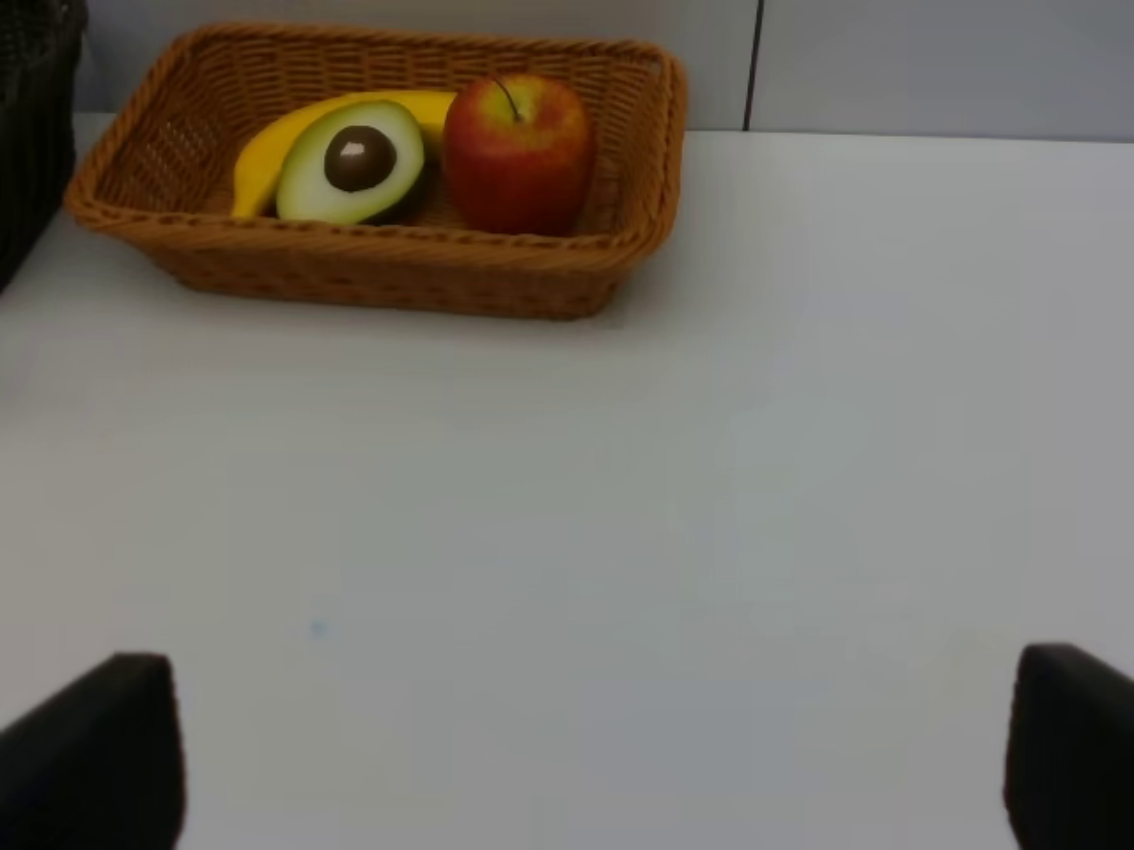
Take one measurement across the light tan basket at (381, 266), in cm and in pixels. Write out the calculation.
Actual size ≈ 30.0 cm
Edges: (86, 156), (678, 184)
Size in pixels = √((678 - 86)² + (184 - 156)²) = 593 px
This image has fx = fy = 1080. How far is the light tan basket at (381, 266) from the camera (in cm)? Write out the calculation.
Depth = focal length × actual size / size in pixels = 1080 × 30.0 / 593 = 54.6 cm
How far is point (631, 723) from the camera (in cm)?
42.0
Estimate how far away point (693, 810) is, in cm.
39.8
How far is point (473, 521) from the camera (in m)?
0.483
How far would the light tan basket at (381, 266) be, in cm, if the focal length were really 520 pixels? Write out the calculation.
Depth = focal length × actual size / size in pixels = 520 × 30.0 / 593 = 26.3 cm
